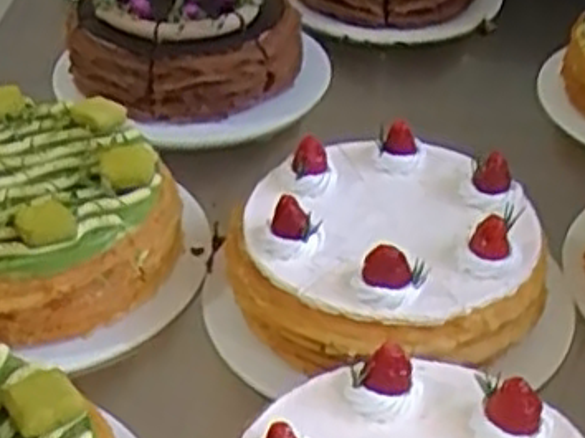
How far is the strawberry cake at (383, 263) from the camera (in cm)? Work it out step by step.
Endpoints: (221, 251), (547, 251)
Physical span ≈ 18.4 cm
Apparent span = 547 − 221 = 326 px
Focal length ≈ 960 px
Depth = focal length × physical span / apparent span = 960 × 18.4 / 326 = 54.2 cm
